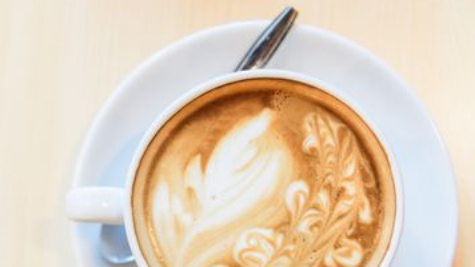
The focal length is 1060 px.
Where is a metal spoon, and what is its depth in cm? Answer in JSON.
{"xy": [250, 60], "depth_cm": 42.6}
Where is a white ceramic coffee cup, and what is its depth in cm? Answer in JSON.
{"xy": [122, 211], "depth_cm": 39.7}
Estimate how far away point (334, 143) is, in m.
0.40
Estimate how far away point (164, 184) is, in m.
0.40
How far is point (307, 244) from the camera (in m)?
0.39
